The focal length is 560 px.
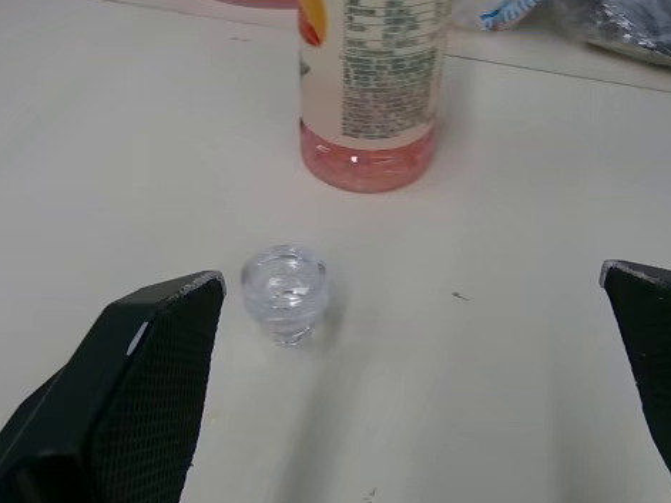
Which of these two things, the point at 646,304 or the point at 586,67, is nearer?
the point at 646,304

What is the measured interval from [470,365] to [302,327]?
2.28 inches

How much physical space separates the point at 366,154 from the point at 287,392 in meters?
0.104

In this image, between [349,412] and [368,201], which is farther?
[368,201]

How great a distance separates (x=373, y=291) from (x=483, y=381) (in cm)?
5.1

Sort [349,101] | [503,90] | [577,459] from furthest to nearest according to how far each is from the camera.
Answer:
[503,90] → [349,101] → [577,459]

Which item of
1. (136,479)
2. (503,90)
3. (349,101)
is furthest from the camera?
(503,90)

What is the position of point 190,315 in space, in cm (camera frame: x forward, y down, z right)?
(8.6, 1.0, -2.2)

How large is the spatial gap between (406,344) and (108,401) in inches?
5.52

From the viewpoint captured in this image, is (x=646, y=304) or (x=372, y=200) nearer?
(x=646, y=304)

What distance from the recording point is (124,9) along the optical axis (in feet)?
1.196

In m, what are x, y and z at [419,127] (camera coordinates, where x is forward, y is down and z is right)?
(0.233, -0.052, 0.035)

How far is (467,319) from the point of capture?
20.0 centimetres

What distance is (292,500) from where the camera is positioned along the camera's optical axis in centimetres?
15.9

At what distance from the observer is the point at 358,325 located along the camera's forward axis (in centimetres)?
19.8

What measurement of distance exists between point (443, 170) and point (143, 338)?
0.209 m

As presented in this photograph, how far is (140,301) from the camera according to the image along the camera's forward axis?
0.079 metres

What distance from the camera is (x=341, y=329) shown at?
7.75 inches

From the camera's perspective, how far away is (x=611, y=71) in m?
0.327

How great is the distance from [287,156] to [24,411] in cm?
21.1

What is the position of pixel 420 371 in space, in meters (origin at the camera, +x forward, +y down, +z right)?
(0.186, 0.040, 0.028)

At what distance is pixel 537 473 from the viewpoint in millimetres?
161

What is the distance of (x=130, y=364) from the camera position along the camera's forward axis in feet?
0.219
